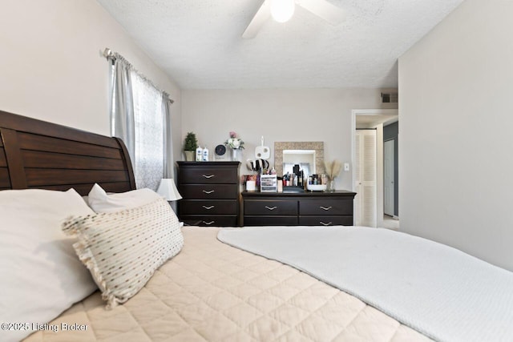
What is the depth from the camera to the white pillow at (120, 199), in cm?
114.7
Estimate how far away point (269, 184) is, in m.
3.230
